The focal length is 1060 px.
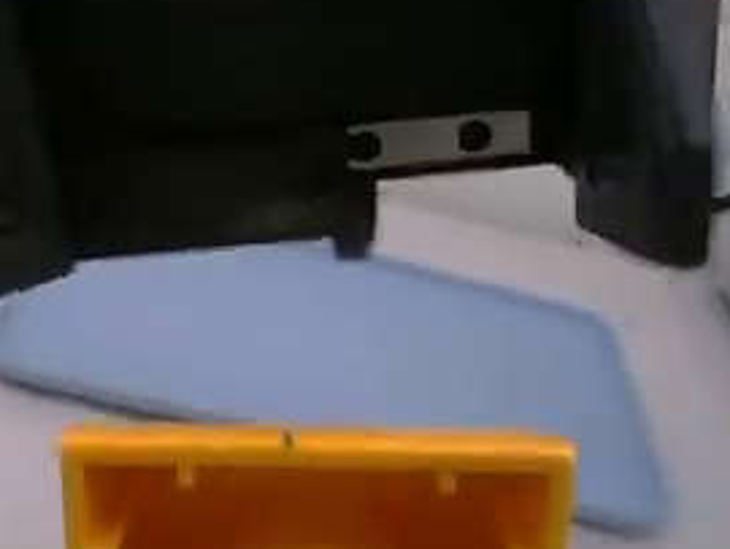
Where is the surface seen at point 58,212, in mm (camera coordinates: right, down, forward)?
(-53, -11, 182)

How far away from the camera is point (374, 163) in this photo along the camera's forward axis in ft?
0.64

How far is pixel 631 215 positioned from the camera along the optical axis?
4.98 inches

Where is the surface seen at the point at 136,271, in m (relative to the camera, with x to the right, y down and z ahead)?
(-0.151, -0.001, 0.690)

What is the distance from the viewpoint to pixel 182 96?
0.19 meters

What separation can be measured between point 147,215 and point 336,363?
45.2cm

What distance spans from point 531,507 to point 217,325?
58.8 centimetres

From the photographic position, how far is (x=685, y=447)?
2.158 ft

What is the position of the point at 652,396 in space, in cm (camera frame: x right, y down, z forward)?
(19.2, 8.3, 71.6)

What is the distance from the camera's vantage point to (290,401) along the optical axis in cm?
58.5

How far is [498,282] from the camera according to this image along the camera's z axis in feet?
2.70

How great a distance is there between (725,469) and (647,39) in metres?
0.57

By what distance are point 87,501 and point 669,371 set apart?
729 mm

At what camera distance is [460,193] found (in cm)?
93.9

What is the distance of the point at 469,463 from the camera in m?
0.07

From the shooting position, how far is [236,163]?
18.9cm

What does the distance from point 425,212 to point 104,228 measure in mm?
755
